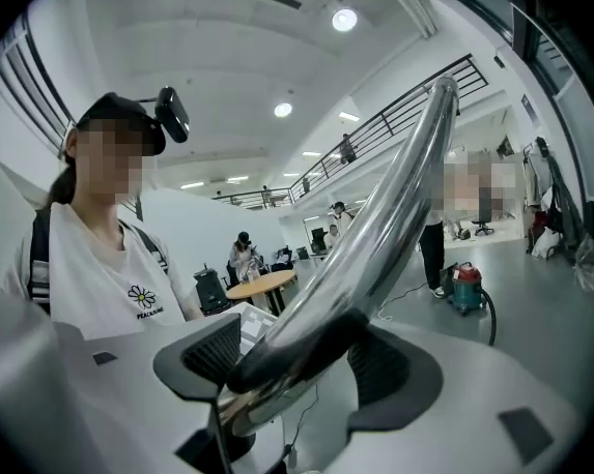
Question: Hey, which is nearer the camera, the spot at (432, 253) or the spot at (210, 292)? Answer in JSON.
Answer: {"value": "spot at (432, 253)"}

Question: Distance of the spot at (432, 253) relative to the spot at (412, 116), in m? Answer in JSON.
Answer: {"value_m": 3.35}

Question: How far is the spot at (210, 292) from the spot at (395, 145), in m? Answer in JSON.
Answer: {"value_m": 5.82}

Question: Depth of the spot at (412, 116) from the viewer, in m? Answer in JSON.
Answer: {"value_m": 2.72}

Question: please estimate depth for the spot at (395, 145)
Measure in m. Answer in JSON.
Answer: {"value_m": 3.20}

